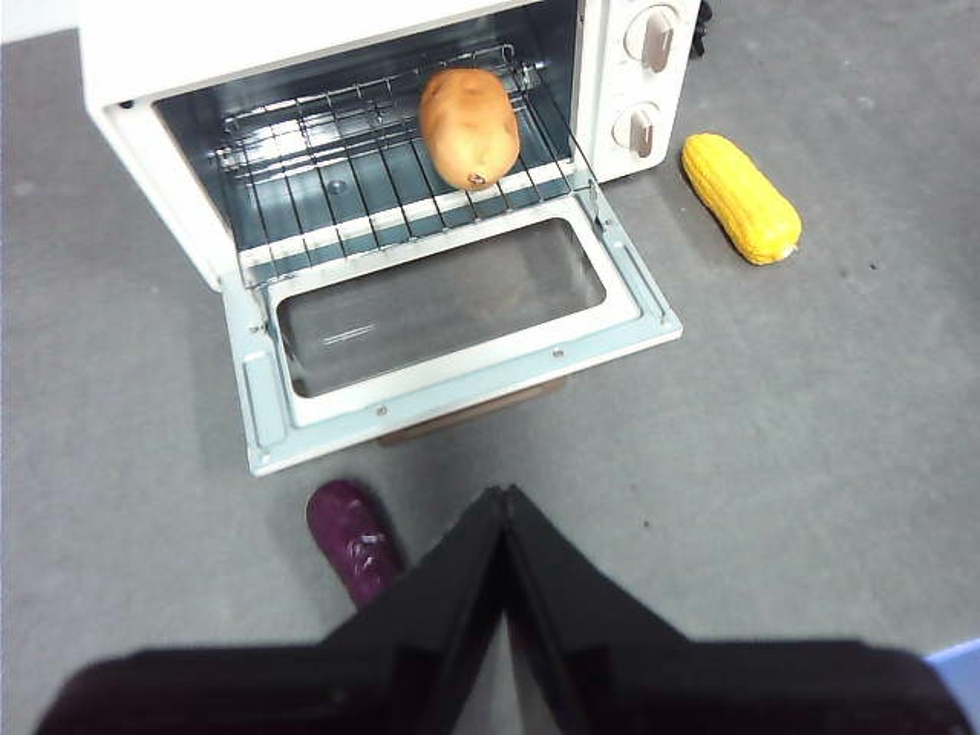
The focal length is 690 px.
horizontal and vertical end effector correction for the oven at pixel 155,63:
7 in left, 4 in up
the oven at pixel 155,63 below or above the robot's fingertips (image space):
above
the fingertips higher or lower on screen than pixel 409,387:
lower
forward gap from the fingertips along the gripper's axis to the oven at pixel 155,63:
12 in
